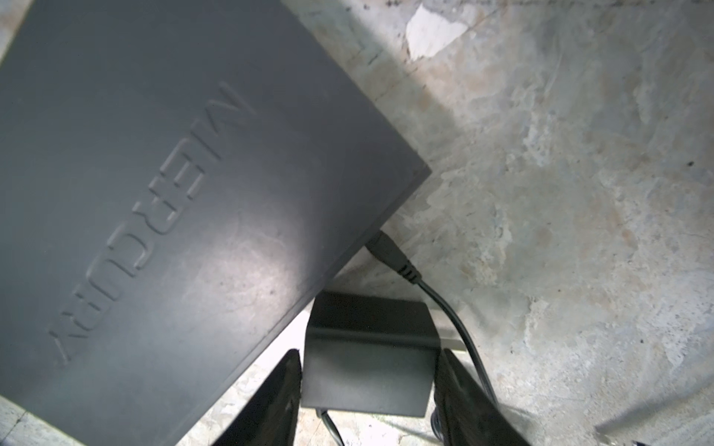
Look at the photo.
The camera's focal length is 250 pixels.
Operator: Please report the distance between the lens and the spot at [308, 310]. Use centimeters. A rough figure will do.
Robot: 11 cm
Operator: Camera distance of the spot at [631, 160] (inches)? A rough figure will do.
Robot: 4 in
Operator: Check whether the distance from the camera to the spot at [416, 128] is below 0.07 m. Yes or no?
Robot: no
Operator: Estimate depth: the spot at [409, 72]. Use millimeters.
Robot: 91 mm
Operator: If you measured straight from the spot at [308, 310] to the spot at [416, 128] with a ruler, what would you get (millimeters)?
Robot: 85 mm
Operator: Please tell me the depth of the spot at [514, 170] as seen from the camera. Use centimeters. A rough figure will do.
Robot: 10 cm
